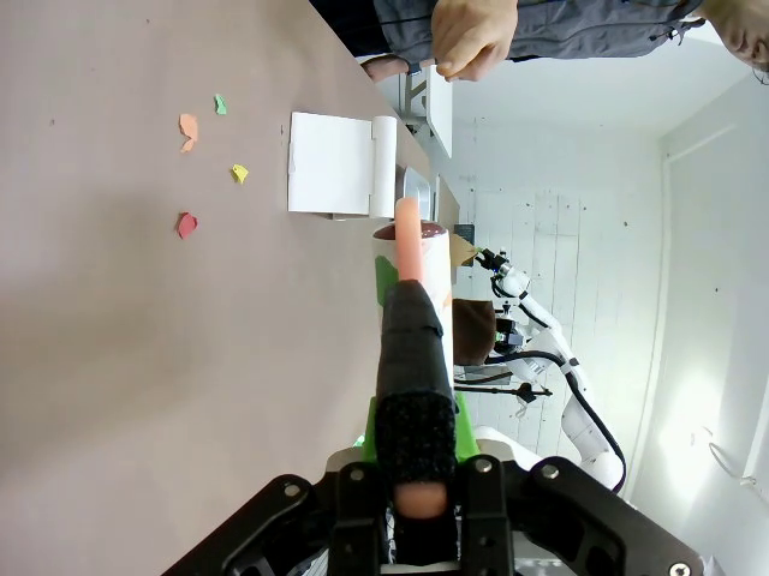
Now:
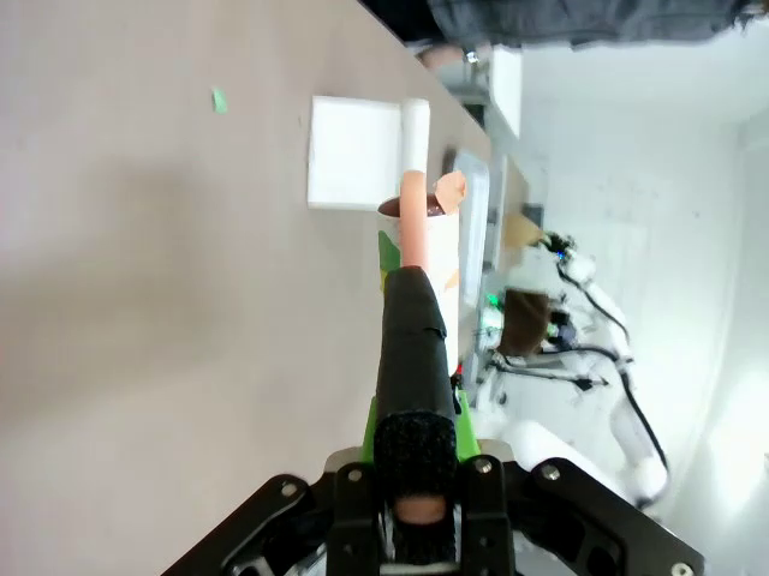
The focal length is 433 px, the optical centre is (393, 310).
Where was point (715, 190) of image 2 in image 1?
[643, 198]
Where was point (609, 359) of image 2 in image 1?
[555, 363]
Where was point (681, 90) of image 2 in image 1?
[607, 105]
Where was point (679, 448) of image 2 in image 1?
[628, 444]
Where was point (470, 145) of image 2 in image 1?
[415, 165]
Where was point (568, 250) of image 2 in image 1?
[503, 265]
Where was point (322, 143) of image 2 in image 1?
[301, 155]
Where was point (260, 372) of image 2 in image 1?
[252, 374]
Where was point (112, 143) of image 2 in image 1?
[131, 137]
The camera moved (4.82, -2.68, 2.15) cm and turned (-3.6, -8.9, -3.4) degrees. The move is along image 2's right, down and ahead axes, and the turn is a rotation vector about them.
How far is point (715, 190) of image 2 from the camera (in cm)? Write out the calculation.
Same point in image 1: (643, 198)
Lens distortion: too large to triangulate
Depth by eye: about 331.9 cm
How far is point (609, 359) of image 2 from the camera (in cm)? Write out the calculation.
Same point in image 1: (555, 363)
Lens distortion: too large to triangulate
Depth by eye: about 112.8 cm
